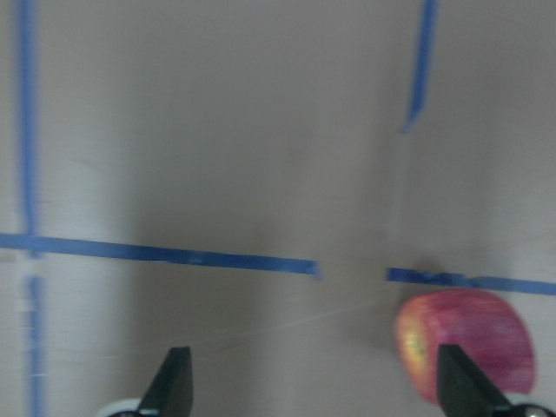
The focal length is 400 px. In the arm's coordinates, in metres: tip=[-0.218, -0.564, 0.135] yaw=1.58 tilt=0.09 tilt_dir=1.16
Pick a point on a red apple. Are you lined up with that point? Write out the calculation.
Red apple: at (472, 319)
Going straight down, the gripper lands at: (283, 259)
Error right in the picture ~ 0.125 m
Error up in the picture ~ -0.036 m
Picture right, in the arm's axes = (cos(yaw), sin(yaw)) = (cos(1.58), sin(1.58)) = (-0.009, 1.000)
Picture up, in the arm's axes = (-sin(yaw), cos(yaw)) = (-1.000, -0.009)
Move = error right * picture right + error up * picture up = 0.125 * (-0.009, 1.000) + (-0.036) * (-1.000, -0.009) = (0.035, 0.125) m
New position = tip + move = (-0.218, -0.564) + (0.035, 0.125) = (-0.183, -0.439) m
Length of the move = sqrt(0.035**2 + 0.125**2) = 0.130 m
Lined up (within 0.02 m)? 0.130 >= 0.02, so no
